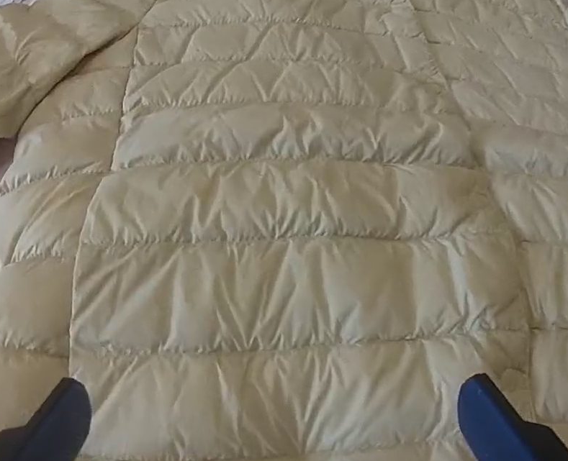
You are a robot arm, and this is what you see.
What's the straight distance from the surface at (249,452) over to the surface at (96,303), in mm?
Approximately 89 mm.
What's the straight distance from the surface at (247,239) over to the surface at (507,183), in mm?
Approximately 146 mm.
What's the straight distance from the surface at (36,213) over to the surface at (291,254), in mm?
Approximately 129 mm.
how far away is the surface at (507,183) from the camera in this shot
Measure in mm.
About 222 mm.
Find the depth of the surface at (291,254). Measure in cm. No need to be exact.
Roughly 19 cm.
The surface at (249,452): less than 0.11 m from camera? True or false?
false
